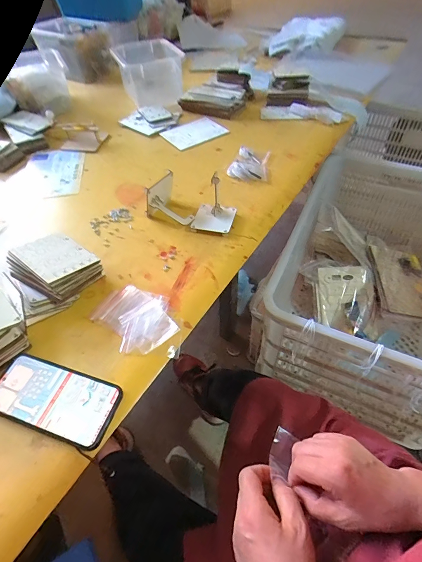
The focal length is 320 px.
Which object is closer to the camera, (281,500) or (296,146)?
(281,500)

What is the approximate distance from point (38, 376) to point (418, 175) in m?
0.945

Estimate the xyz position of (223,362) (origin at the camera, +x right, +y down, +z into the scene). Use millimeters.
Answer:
(48, 315, 1219)

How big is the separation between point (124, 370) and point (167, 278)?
171 mm

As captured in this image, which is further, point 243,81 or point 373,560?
point 243,81

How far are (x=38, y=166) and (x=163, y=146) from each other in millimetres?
318

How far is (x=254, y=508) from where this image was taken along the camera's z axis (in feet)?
1.086

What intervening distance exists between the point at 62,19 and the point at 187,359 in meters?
1.427

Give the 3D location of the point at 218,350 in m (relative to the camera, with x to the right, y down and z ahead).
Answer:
(0.028, 0.273, 1.245)

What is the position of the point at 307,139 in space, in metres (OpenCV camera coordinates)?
(0.252, -0.371, 0.833)

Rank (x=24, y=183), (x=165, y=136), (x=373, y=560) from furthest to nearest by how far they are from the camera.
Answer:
(x=165, y=136) → (x=24, y=183) → (x=373, y=560)

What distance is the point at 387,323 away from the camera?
0.863 m

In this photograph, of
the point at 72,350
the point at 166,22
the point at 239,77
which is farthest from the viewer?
the point at 166,22

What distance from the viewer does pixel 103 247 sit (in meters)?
0.584

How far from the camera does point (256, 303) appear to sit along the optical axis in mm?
958

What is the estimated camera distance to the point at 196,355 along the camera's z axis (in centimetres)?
122.4

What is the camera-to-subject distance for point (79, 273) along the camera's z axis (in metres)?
0.482

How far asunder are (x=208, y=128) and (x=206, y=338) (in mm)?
752

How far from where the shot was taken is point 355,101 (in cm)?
93.1

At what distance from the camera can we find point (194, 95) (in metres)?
0.949

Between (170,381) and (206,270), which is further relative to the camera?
(170,381)

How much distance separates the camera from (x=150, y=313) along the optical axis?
0.474 meters

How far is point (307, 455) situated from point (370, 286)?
0.640 meters
